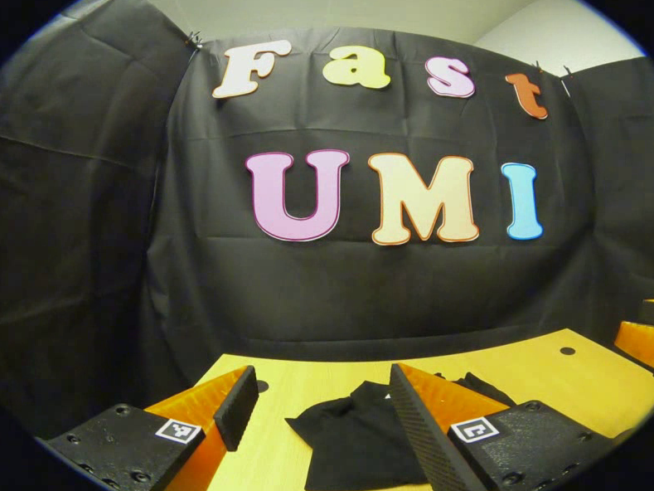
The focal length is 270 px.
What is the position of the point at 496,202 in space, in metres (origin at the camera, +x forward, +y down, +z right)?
(0.716, -0.156, 0.552)

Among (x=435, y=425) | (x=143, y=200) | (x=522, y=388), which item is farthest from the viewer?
(x=143, y=200)

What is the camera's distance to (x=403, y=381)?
4.21 inches

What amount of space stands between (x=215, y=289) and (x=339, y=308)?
38.8 cm

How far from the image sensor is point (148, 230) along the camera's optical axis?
2.300 feet

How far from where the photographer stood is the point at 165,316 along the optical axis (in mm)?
704

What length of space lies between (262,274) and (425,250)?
18.96 inches

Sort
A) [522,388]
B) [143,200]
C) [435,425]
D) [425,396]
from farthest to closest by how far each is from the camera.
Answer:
[143,200] → [522,388] → [425,396] → [435,425]

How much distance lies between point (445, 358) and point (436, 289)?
0.808 ft

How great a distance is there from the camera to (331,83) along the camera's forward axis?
73.3 cm

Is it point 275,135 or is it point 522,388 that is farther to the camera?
point 275,135

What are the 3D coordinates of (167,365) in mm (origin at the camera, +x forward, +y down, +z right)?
(687, 464, -539)

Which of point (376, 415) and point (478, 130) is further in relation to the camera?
point (478, 130)

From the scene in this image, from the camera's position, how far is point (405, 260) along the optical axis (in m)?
0.734

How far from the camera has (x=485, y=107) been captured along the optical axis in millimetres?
703

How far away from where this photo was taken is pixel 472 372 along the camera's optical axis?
1.534 ft

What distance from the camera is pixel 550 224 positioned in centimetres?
69.6

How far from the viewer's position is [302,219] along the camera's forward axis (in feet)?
2.438

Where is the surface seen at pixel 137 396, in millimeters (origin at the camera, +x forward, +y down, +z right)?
(497, 509, -561)

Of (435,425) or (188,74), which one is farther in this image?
(188,74)

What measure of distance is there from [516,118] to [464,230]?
1.902 ft

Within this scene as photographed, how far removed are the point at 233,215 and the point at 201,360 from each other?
570 mm

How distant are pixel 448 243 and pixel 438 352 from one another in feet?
1.316
